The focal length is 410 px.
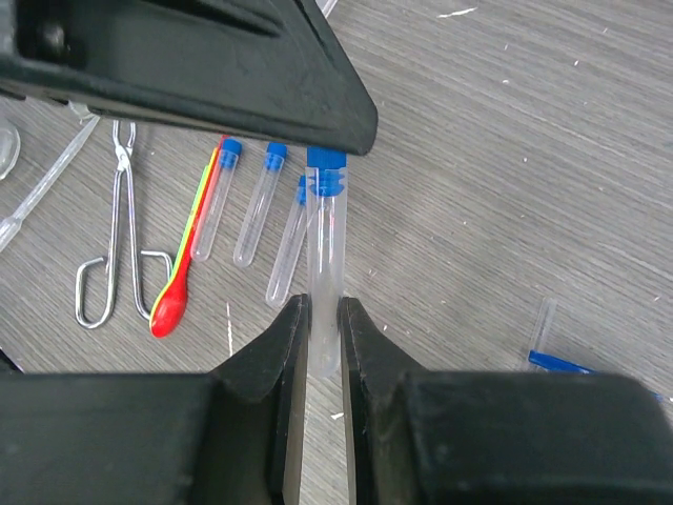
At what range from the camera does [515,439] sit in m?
0.031

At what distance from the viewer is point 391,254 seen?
251 mm

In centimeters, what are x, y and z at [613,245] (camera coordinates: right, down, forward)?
(15.7, -0.6, 22.7)

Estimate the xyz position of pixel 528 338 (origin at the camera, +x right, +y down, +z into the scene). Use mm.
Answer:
(109, 45, 227)

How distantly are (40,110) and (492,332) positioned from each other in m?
0.378

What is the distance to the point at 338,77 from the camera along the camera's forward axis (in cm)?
10.4

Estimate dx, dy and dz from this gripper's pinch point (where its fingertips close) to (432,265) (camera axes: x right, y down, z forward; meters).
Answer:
(0.063, -0.013, 0.096)

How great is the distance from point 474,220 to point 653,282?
0.098 meters

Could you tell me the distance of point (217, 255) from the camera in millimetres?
275

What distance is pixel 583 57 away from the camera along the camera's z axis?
25.2cm

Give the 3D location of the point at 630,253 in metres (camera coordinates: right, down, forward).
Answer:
(0.165, -0.002, 0.225)

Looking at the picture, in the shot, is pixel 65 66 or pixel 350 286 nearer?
pixel 65 66

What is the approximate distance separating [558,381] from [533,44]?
0.955 feet

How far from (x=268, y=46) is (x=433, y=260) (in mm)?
176

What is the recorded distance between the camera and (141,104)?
0.267 feet

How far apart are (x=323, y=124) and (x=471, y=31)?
224 mm

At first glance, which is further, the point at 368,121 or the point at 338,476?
the point at 338,476

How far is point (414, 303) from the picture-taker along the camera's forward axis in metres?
0.243

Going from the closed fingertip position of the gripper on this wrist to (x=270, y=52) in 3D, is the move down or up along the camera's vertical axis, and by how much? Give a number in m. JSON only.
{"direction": "up", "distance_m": 0.066}

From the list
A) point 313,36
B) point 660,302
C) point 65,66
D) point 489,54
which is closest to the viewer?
point 65,66

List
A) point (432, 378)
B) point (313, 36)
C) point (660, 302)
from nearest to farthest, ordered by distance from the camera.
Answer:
point (432, 378) → point (313, 36) → point (660, 302)

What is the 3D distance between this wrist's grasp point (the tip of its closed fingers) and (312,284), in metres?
0.011

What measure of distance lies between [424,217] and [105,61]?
19.9cm

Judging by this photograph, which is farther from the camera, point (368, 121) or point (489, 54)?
point (489, 54)

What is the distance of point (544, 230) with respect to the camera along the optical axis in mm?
236

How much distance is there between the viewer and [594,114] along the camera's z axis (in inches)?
9.60

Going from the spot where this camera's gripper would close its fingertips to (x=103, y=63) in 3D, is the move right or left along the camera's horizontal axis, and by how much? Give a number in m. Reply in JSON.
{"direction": "left", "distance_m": 0.044}
